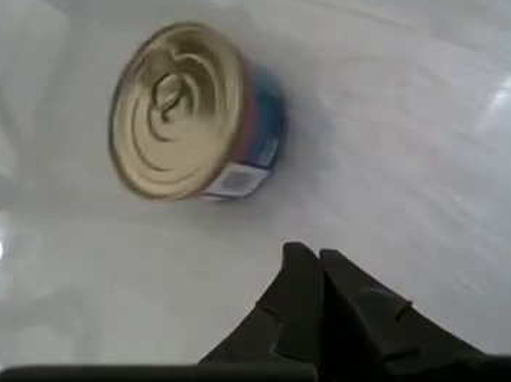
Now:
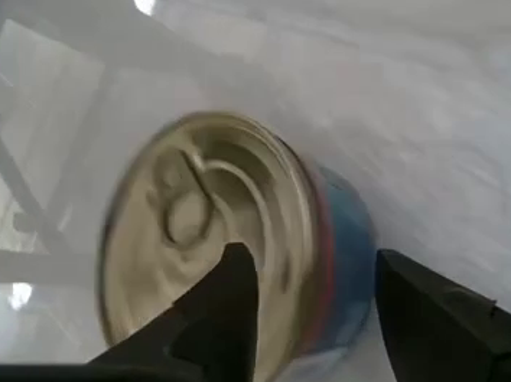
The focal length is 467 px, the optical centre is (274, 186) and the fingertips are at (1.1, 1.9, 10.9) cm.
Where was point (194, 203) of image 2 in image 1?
[173, 81]
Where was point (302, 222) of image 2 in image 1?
[235, 90]
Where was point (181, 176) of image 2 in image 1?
[165, 65]
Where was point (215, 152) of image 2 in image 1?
[188, 48]
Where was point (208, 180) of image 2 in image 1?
[183, 66]
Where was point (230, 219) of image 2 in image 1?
[195, 92]
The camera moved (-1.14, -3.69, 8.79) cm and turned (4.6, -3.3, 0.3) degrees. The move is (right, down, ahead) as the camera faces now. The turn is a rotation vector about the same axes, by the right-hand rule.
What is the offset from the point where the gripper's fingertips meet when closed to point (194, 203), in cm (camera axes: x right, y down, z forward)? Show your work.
Same point in image 1: (173, 81)
Lens distortion: small
Corrected for the turn = (173, 81) rotated by (-4.6, 3.3, -0.3) degrees = (202, 121)
Disparity in y = 121 - 203 = -82 px
Pixels from centre = 121 - 186 = -65 px
Depth = (focal length · move down - pixels from centre · move ahead) / disparity = (467 · (-3.69) - (-65) · 8.79) / (-82) = (-1723.23 - (-571.35)) / (-82) = -1151.88 / (-82) = 14.0 cm
Right of the camera = (x - centre x) · depth / focal length = (194 - 274) · 14.0 / 467 = -2.4 cm
Down from the camera = (y - centre y) · depth / focal length = (203 - 186) · 14.0 / 467 = 0.5 cm
From the fingertips = (right, down, depth) - fingertips = (-2.4, 0.5, 14.0) - (1.1, 1.9, 10.9) = (-3.5, -1.4, 3.1) cm
Would the fingertips close on that exact spot? no
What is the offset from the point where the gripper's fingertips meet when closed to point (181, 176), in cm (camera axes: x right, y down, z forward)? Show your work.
Same point in image 1: (165, 65)
Lens distortion: small
Corrected for the turn = (165, 65) rotated by (-4.6, 3.3, -0.3) degrees = (194, 106)
Disparity in y = 106 - 176 = -70 px
Pixels from centre = 106 - 186 = -80 px
Depth = (focal length · move down - pixels from centre · move ahead) / disparity = (467 · (-3.69) - (-80) · 8.79) / (-70) = (-1723.23 - (-703.2)) / (-70) = -1020.03 / (-70) = 14.6 cm
Right of the camera = (x - centre x) · depth / focal length = (181 - 274) · 14.6 / 467 = -2.9 cm
Down from the camera = (y - centre y) · depth / focal length = (176 - 186) · 14.6 / 467 = -0.3 cm
From the fingertips = (right, down, depth) - fingertips = (-2.9, -0.3, 14.6) - (1.1, 1.9, 10.9) = (-4.0, -2.2, 3.7) cm
Would the fingertips close on that exact spot? no
